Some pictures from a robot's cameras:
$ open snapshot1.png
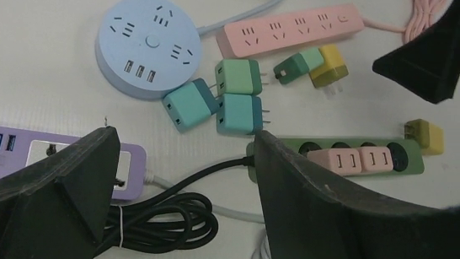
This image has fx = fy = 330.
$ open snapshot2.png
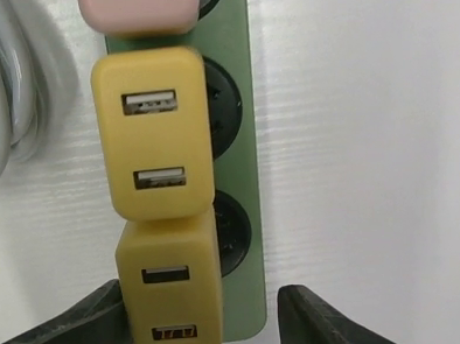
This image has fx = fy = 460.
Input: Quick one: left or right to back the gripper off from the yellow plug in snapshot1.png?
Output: Left.
